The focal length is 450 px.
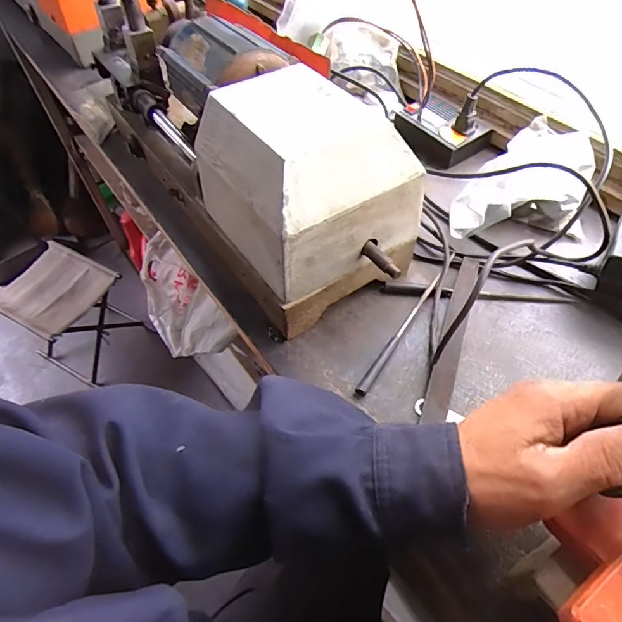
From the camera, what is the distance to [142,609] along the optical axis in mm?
209

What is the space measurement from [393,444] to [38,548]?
0.599 feet

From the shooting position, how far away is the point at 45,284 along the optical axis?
3.800 ft

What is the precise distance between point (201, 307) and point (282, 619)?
0.40m

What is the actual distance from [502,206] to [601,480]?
29.0cm

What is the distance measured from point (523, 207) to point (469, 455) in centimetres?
32.2

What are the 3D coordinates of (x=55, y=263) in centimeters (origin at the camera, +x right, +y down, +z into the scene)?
(-66.1, -12.2, 116.8)

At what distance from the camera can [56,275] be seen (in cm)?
115.2

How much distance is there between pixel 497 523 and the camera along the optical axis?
223mm

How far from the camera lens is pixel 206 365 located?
3.994 ft

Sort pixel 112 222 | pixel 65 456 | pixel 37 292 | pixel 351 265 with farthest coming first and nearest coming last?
pixel 112 222 > pixel 37 292 > pixel 351 265 > pixel 65 456

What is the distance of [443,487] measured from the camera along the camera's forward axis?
0.768 ft

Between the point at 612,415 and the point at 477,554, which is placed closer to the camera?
the point at 612,415

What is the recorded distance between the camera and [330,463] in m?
0.24

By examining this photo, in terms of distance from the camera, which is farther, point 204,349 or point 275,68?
point 204,349

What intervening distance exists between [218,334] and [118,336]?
2.117 ft

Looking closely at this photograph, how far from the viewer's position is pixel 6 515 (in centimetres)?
20.6

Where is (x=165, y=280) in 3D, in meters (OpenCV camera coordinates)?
(-0.251, -0.053, 0.781)

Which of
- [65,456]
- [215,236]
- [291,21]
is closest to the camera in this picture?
[65,456]

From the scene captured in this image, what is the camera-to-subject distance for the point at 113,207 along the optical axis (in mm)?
1459

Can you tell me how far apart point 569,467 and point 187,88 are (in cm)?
41.5

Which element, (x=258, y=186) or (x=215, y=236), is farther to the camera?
(x=215, y=236)

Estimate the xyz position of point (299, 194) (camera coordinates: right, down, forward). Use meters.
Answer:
(-0.008, -0.081, 0.312)
